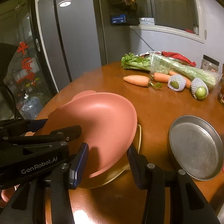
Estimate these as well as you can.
distance camera the metal plate at (196, 148)
Answer in cm.
14.4 centimetres
Camera distance of the spot at (89, 134) in cm?
16.1 centimetres
How far off is the metal plate at (196, 148) from the spot at (96, 54) in cm?
86.9 centimetres
By how much does the camera's distance to the spot at (57, 106) exceed its distance to the tan plate at (120, 165) in cm?
14.8 centimetres
How far off is the spot at (112, 190) from the tan plate at (120, 165) in cm?
4.2 centimetres
Where along the depth axis is the spot at (33, 118), counting from the camera in cm?
108.8 centimetres
I'd like the distance from the camera to the spot at (96, 54). Answer in cm.
77.1 centimetres
